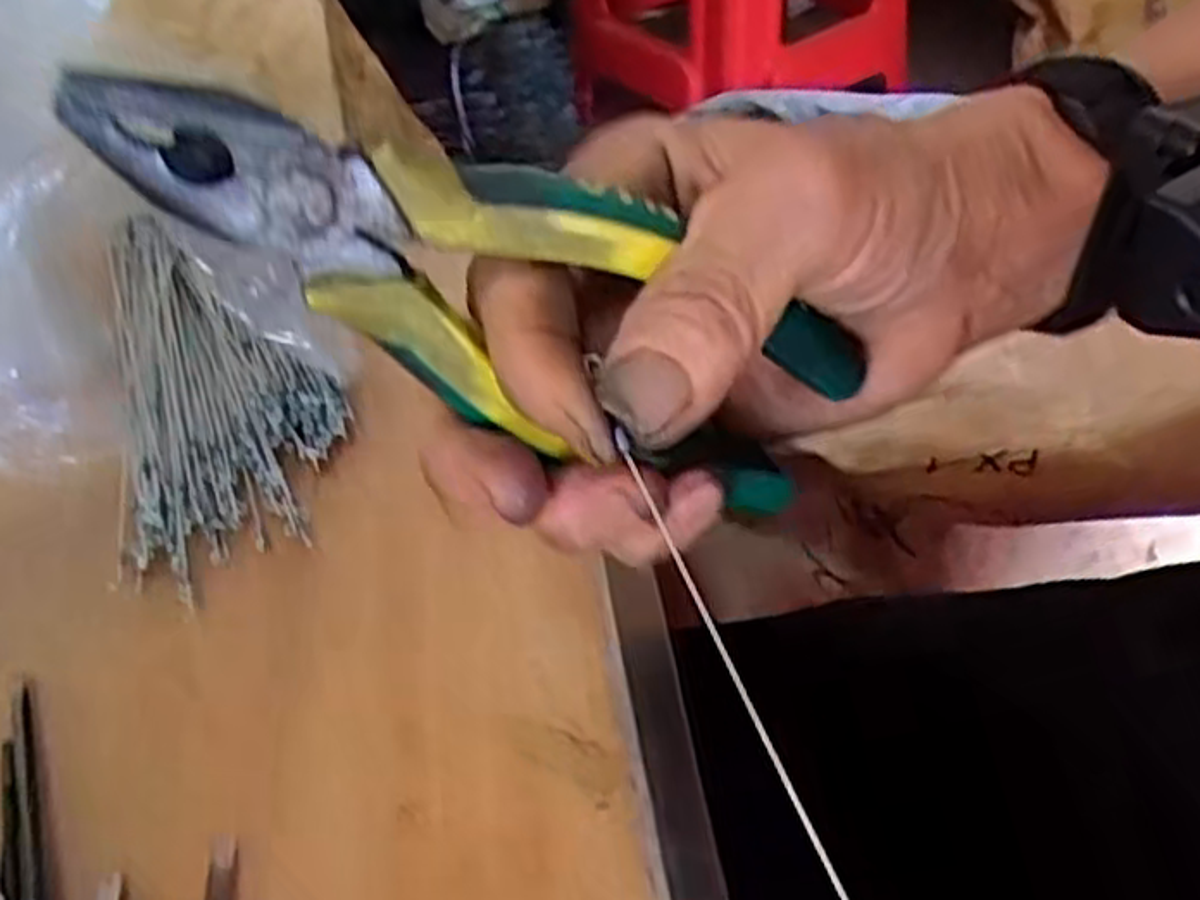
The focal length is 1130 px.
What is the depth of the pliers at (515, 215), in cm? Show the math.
Edge pixels: (56, 113), (863, 384)
Actual size parallel to the image plane ≈ 15.5 cm
Size in pixels = √((863 − 56)² + (384 − 113)²) = 851 px
Depth = focal length × actual size / size in pixels = 1130 × 15.5 / 851 = 20.6 cm
